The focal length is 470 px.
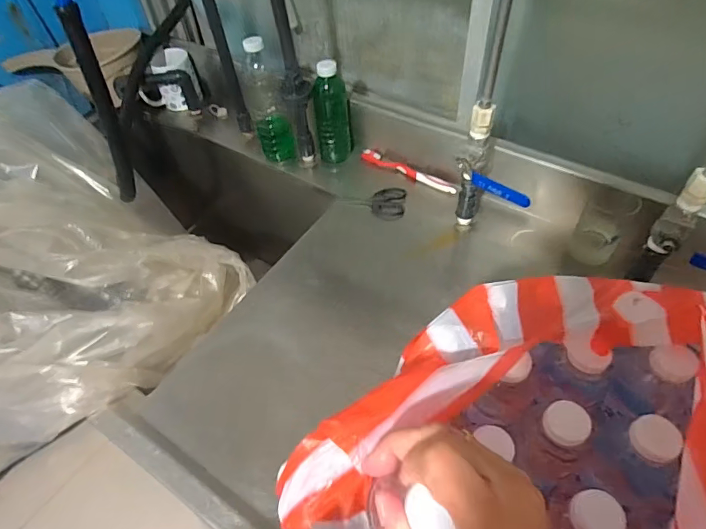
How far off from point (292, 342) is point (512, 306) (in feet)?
1.033

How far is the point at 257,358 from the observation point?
1.971 ft

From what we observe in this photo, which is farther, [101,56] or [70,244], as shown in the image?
[101,56]

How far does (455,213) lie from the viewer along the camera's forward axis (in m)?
0.732

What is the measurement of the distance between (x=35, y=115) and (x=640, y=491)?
3.106ft

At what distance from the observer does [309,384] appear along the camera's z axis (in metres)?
0.594

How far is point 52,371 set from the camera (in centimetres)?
56.9

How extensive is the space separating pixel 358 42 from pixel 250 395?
65.9cm

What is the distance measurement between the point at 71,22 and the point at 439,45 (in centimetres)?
53.9

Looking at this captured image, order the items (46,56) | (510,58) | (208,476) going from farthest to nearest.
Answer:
1. (46,56)
2. (510,58)
3. (208,476)

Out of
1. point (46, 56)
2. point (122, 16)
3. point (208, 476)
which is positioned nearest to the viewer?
point (208, 476)

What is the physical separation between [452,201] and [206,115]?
1.898 feet

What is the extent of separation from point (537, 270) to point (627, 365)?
0.299m

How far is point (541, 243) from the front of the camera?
0.681m

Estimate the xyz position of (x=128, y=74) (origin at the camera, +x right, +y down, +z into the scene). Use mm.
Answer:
(-450, -382, 934)

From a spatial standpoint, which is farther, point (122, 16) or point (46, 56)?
point (122, 16)

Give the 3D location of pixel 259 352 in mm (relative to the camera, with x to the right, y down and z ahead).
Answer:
(-121, 114, 606)

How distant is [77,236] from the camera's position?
2.181 ft

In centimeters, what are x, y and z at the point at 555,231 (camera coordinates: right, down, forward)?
(29.1, -4.7, 67.2)

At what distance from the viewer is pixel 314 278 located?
2.180ft

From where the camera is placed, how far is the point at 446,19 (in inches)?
29.17

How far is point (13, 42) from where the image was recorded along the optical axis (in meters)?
1.097

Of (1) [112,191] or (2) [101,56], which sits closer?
(1) [112,191]
